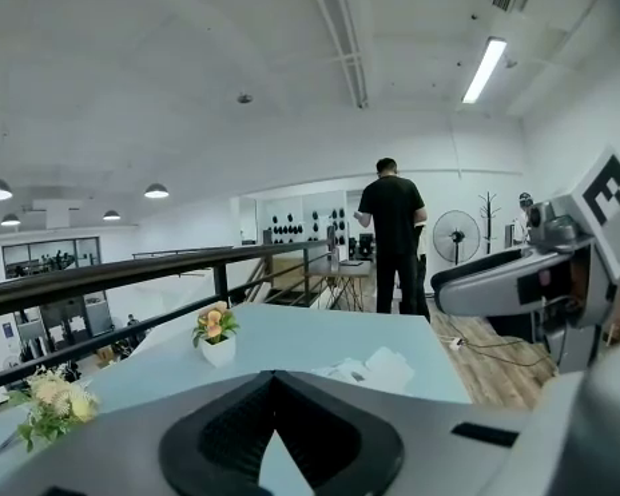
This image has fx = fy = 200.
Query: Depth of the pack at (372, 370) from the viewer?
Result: Close to 33.9 centimeters.
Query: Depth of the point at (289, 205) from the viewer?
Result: Close to 558.7 centimeters.
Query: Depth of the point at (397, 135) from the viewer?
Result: Close to 321.8 centimeters.
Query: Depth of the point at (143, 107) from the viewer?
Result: Close to 226.0 centimeters.
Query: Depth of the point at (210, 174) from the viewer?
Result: Close to 411.5 centimeters.
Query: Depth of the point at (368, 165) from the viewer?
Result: Close to 338.6 centimeters.
